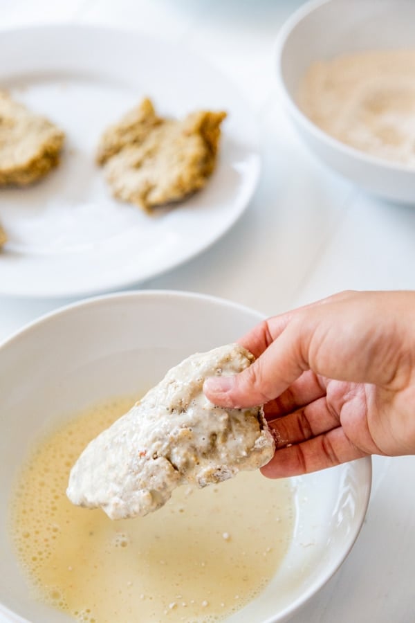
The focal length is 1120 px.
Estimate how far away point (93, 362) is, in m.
0.689
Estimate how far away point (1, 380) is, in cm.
64.4
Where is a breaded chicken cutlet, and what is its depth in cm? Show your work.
Position in the image: (172, 441)
Edges: (72, 502), (253, 358)
Size in pixels = √((253 - 72)² + (502 - 358)²) = 231 px
Actual size ≈ 12.0 cm
Depth = focal length · actual size / size in pixels = 1120 · 12.0 / 231 = 58.2 cm
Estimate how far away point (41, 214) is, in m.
0.817
